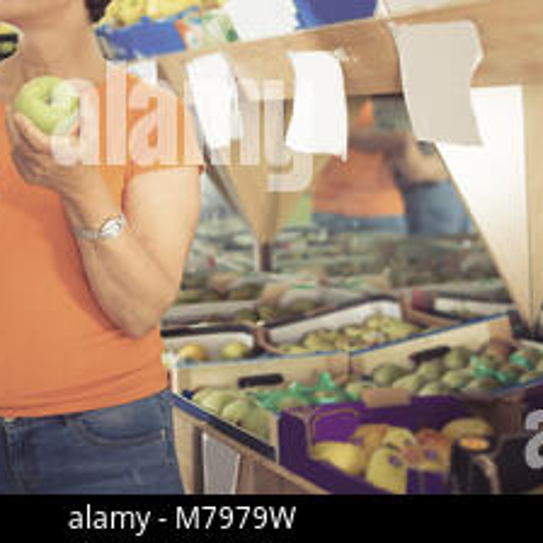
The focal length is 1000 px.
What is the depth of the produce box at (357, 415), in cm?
184.9
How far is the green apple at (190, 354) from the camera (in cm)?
279.9
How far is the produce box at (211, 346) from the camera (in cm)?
292.3
